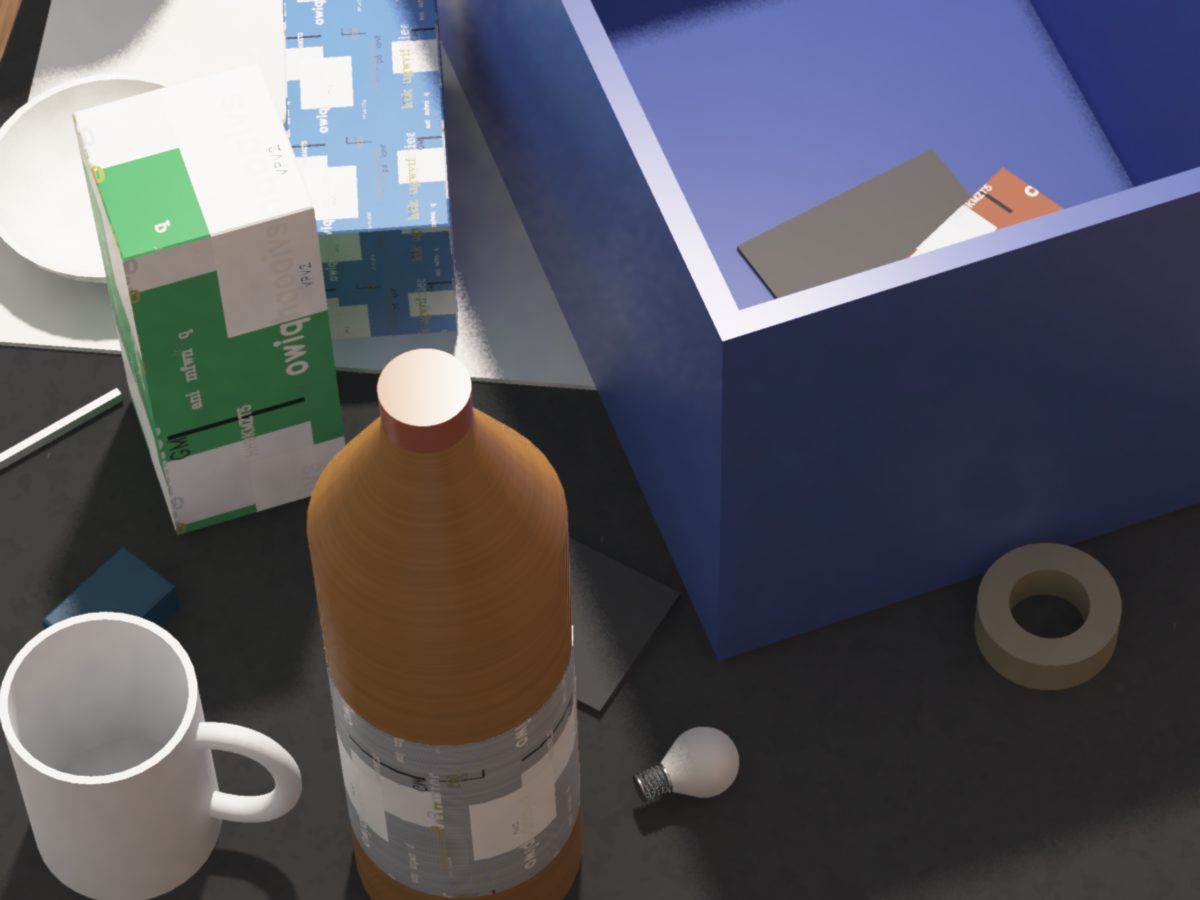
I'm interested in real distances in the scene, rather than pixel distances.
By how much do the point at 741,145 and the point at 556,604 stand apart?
413mm

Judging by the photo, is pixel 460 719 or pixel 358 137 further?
pixel 358 137

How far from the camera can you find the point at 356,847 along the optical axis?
149.4cm

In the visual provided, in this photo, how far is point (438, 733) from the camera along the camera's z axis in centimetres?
136.4

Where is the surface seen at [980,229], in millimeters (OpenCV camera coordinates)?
(157, -91, 1626)

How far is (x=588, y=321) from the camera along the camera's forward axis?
161.0 cm

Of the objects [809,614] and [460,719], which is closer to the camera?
[460,719]

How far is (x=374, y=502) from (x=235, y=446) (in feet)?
0.924

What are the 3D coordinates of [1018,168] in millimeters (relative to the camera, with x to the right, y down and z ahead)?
(179, -121, 1693)

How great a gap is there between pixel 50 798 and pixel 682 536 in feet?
0.898

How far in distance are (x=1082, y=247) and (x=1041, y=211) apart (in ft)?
0.710

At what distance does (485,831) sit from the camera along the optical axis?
1.426 m

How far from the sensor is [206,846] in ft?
4.975

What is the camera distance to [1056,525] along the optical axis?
5.164 ft

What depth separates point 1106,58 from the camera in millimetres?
1671

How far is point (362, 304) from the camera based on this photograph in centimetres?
163.4

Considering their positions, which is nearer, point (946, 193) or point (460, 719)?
point (460, 719)

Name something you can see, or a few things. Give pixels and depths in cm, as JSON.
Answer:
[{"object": "bottle", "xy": [449, 646], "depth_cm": 131.5}]
